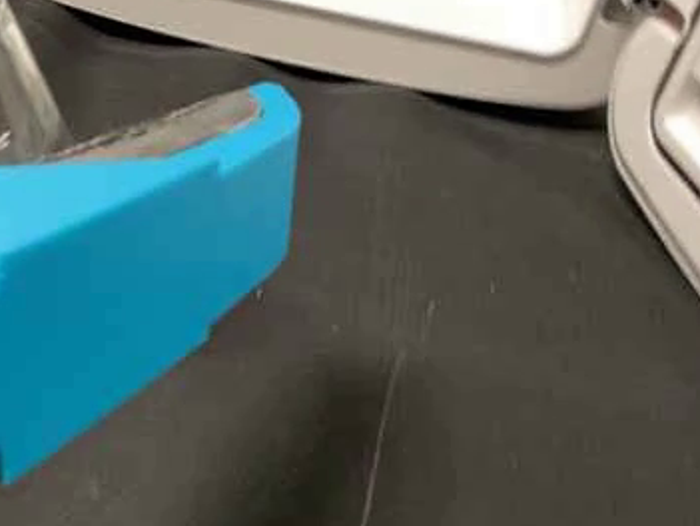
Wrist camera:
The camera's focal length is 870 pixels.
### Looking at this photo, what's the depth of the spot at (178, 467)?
8.3 in.

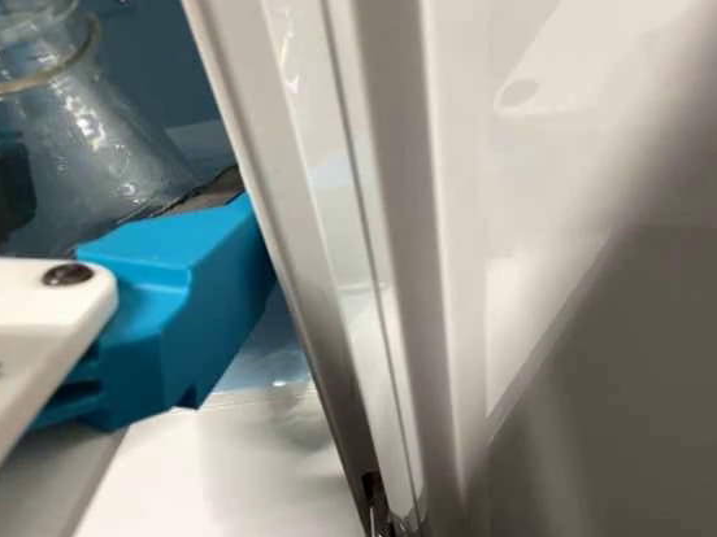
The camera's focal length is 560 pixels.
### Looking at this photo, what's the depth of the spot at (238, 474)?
10.0 in.

